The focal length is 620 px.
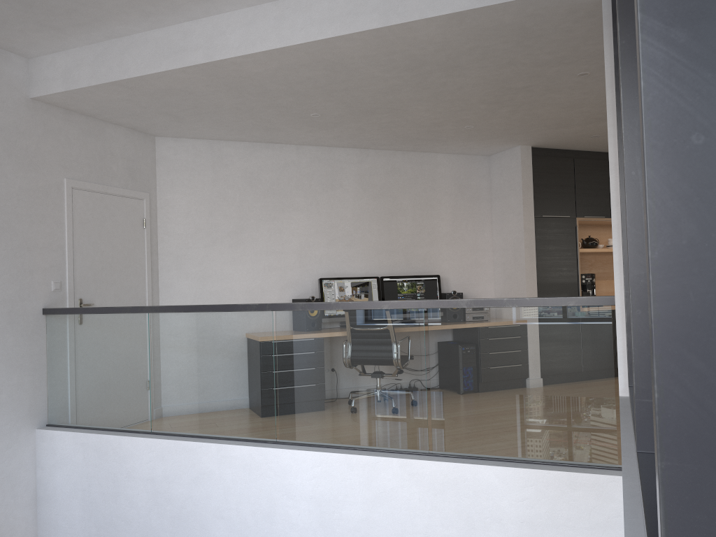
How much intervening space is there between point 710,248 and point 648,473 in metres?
1.16

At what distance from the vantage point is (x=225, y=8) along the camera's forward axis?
13.1 feet

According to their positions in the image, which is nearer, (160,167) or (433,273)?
(160,167)

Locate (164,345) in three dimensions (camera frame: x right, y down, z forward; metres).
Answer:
(-1.35, 0.53, 4.32)

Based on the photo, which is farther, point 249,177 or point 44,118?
point 249,177

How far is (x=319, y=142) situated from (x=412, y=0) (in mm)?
3006

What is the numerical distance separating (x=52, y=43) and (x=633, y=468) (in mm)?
4544

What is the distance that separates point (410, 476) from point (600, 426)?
108cm

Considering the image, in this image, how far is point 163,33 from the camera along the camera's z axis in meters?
4.23

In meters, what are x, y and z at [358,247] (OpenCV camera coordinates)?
(0.00, -0.23, 6.78)

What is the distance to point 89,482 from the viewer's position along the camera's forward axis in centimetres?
444

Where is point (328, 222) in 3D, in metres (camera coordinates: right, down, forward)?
(-0.31, -0.50, 6.66)

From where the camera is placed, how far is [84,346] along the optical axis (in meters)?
4.60

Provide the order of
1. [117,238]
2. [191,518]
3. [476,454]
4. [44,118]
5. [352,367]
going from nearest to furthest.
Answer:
[476,454] < [352,367] < [191,518] < [44,118] < [117,238]

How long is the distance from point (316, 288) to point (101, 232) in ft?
7.31

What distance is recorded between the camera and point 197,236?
6123 mm

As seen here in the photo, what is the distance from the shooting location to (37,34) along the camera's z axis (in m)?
4.28

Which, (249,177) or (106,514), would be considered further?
(249,177)

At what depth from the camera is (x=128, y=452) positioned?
14.1 feet

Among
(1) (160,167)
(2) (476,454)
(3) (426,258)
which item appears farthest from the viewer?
(3) (426,258)

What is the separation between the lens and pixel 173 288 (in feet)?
19.7

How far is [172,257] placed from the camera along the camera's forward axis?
602 cm

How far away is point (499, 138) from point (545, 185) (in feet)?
2.94
